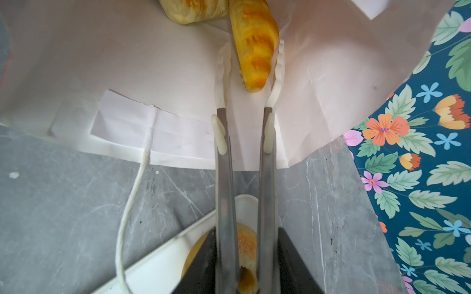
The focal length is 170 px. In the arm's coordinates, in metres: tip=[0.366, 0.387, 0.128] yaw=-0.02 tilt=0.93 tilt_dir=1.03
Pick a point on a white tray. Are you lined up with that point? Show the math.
White tray: pixel (152, 276)
Spot straight below the gripper: (244, 236)
Gap right in the image ≈ -0.030 m
Gap up in the image ≈ -0.045 m
Image right, in the arm's axes = (cos(yaw), sin(yaw)) = (cos(-0.02), sin(-0.02)) = (1.000, -0.020)
Image up, in the arm's axes = (-sin(yaw), cos(yaw)) = (0.020, 1.000)
Move = gap right * image right + gap up * image up = -0.030 * (1.000, -0.020) + (-0.045) * (0.020, 1.000) = (-0.031, -0.044) m
Target = tip + move = (0.366, 0.387) + (-0.031, -0.044) = (0.335, 0.343) m
Distance to move = sqrt((-0.031)^2 + (-0.044)^2) = 0.054 m
Lined up (within 0.02 m)? 0.054 >= 0.02, so no
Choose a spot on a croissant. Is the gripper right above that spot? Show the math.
Croissant: pixel (254, 23)
Spot straight below the gripper: (244, 236)
Gap right in the image ≈ 0.020 m
Gap up in the image ≈ 0.176 m
Image right, in the arm's axes = (cos(yaw), sin(yaw)) = (cos(-0.02), sin(-0.02)) = (1.000, -0.020)
Image up, in the arm's axes = (-sin(yaw), cos(yaw)) = (0.020, 1.000)
Move = gap right * image right + gap up * image up = 0.020 * (1.000, -0.020) + 0.176 * (0.020, 1.000) = (0.024, 0.176) m
Target = tip + move = (0.366, 0.387) + (0.024, 0.176) = (0.390, 0.563) m
Distance to move = sqrt(0.024^2 + 0.176^2) = 0.178 m
Lined up (within 0.02 m)? 0.178 >= 0.02, so no
